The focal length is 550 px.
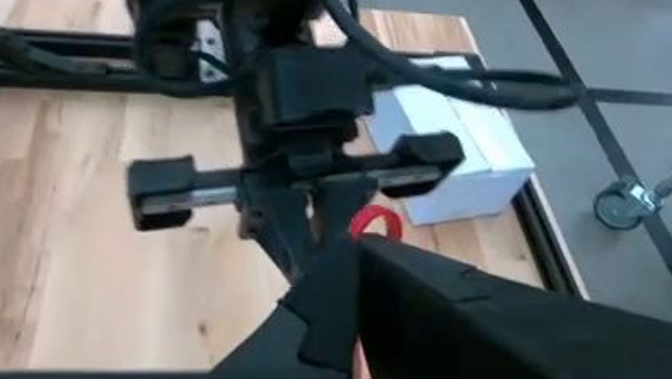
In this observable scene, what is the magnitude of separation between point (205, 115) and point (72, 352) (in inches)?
10.84

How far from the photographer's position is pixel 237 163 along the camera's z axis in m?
0.556

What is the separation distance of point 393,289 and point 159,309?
407 mm

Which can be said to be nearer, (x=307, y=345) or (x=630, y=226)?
(x=307, y=345)

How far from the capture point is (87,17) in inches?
25.03

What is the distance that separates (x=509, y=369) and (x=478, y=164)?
0.473 meters

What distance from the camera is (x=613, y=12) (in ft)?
7.779

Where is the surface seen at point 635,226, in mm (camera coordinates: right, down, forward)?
(805, 97, 1549)

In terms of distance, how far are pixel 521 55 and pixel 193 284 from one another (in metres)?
1.843

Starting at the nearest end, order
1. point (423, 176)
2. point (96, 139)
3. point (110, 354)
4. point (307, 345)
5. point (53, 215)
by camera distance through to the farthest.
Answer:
point (307, 345), point (423, 176), point (110, 354), point (53, 215), point (96, 139)

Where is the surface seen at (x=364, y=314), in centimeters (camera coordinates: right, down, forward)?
(0.4, 1.9, 8.7)

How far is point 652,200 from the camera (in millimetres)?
1468

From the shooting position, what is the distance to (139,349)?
0.426 meters

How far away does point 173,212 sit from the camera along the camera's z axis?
11.56 inches

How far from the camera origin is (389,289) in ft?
0.268

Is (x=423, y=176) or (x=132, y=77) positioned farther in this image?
(x=132, y=77)

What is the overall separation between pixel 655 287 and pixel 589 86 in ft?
2.643

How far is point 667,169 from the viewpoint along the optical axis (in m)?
1.797

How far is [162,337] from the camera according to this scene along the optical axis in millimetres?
437

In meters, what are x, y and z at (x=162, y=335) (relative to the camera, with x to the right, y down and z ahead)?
(-0.138, 0.116, 0.437)

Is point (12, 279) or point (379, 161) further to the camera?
point (12, 279)

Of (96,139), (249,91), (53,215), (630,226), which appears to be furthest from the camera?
(630,226)

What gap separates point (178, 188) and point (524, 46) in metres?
2.045
